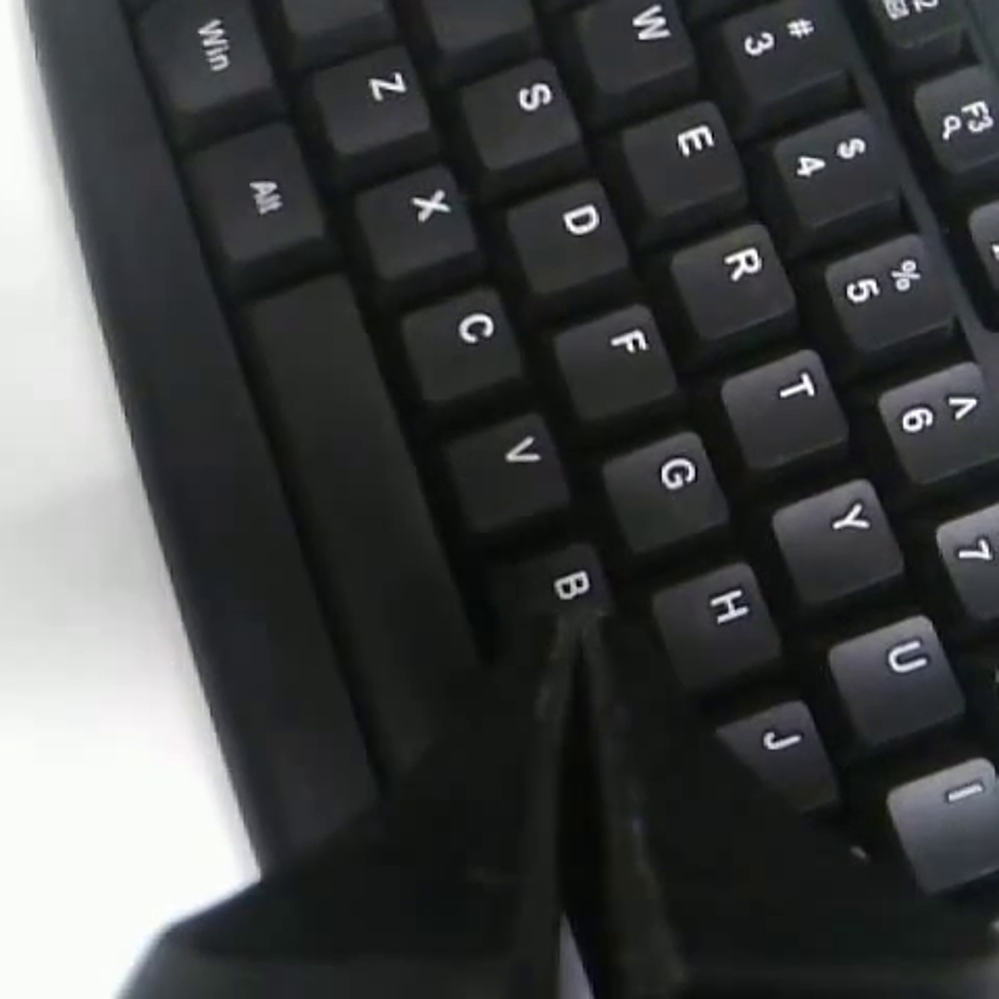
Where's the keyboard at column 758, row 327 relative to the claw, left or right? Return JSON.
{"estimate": "right"}
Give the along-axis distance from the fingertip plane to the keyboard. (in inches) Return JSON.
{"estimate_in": 1.4}
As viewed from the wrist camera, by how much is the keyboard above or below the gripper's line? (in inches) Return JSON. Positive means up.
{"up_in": 1.6}
